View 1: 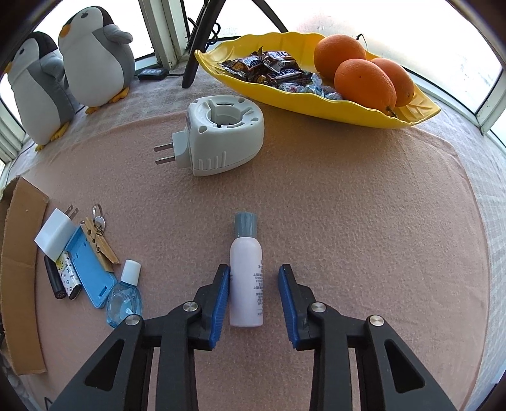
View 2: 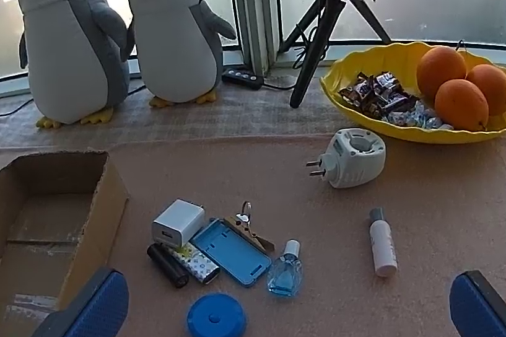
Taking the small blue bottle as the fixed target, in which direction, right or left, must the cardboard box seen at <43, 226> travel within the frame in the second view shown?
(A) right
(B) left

A

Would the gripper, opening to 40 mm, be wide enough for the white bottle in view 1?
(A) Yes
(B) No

A

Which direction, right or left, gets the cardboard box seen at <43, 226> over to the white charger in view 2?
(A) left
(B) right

B

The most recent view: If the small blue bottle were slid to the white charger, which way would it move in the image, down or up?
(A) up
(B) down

A

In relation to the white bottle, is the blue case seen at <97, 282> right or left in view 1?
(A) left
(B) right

A

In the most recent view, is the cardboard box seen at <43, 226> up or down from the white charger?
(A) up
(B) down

B

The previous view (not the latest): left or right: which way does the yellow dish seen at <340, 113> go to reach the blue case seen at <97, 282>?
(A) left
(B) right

A

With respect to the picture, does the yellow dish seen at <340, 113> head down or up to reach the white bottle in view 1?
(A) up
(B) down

B

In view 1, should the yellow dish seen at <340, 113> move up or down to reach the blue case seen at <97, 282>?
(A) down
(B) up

A

